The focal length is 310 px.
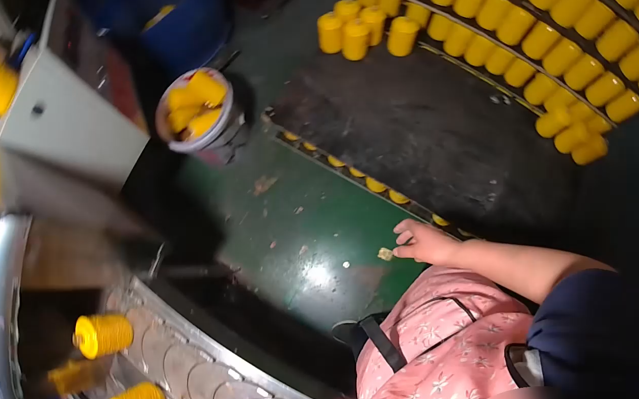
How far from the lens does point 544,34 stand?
2.446 ft

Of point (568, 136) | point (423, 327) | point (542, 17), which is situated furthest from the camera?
point (568, 136)

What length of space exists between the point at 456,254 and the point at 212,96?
112.7cm

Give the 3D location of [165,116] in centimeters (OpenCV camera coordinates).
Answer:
(-63.5, -32.3, 111.7)

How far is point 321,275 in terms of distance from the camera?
1308 millimetres

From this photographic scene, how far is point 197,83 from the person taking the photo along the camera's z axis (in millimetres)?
1124

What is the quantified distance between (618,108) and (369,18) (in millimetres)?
1006

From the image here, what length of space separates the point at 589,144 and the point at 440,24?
0.75 metres

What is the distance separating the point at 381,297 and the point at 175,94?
1.19 m

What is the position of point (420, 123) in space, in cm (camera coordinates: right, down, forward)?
(34.2, -26.9, 102.8)

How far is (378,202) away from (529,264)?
992 mm

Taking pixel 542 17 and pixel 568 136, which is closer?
pixel 542 17

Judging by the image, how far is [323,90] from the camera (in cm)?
108.5

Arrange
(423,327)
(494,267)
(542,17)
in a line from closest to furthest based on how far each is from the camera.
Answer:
(494,267), (423,327), (542,17)

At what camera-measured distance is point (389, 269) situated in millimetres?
1271

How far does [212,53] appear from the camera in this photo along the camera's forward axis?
1490 mm

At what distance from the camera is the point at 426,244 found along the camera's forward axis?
45.7cm

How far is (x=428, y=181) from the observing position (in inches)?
38.30

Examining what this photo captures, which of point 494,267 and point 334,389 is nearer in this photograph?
point 494,267

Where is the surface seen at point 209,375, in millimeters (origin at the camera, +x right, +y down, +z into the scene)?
(-276, 389, 605)

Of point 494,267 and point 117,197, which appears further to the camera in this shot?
point 117,197

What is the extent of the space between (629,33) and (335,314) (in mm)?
1536

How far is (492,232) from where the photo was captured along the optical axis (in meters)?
0.98
